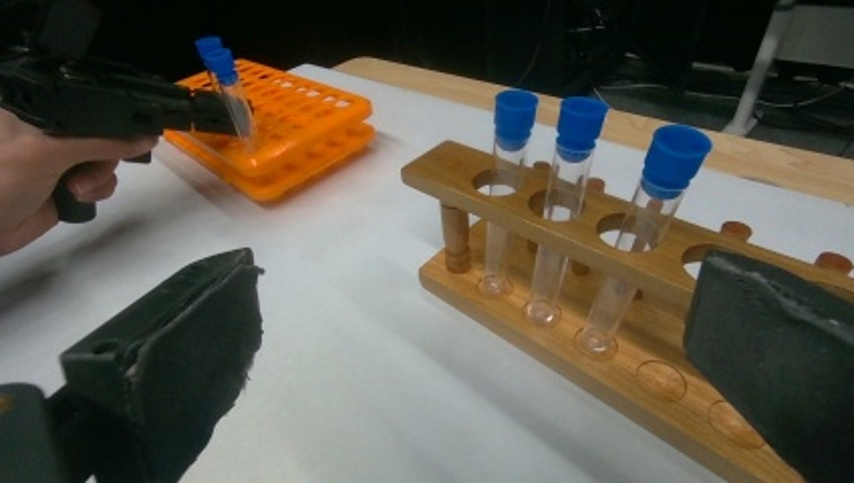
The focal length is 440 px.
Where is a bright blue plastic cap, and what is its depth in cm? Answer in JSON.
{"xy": [583, 109], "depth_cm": 15.2}
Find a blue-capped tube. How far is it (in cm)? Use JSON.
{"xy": [679, 147], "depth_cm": 12.9}
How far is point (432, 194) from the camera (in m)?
0.20
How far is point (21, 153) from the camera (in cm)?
25.3
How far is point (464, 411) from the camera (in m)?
0.20
